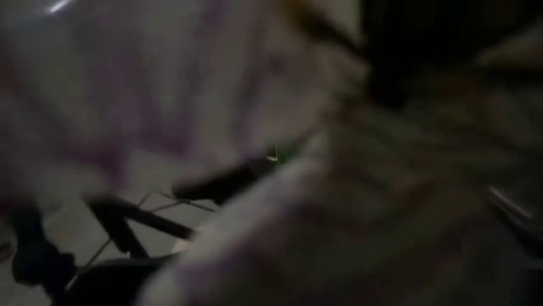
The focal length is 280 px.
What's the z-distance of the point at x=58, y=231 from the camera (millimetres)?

~3268 mm

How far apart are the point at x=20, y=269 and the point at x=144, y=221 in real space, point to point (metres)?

~0.319 m

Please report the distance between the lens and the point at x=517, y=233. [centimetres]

~42.2 cm

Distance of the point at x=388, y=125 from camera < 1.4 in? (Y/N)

N

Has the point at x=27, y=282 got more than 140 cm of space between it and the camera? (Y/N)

N

